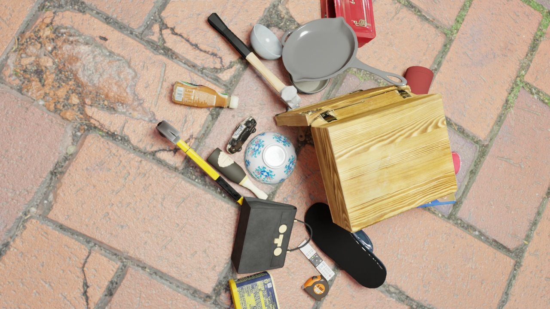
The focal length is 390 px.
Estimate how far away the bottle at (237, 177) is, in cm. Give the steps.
Opposite edges: (211, 152), (265, 199)
True size ≈ 18.5 cm
Size in the image = √((265 − 211)² + (199 − 152)²) = 72 px
Distance from the camera = focal length × true size ÷ size in the image = 390 × 18.5 ÷ 72 = 100.2 cm
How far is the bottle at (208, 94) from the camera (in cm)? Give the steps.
Opposite edges: (173, 91), (237, 103)
True size ≈ 17.1 cm
Size in the image = √((237 − 173)² + (103 − 91)²) = 65 px
Distance from the camera = focal length × true size ÷ size in the image = 390 × 17.1 ÷ 65 = 102.6 cm
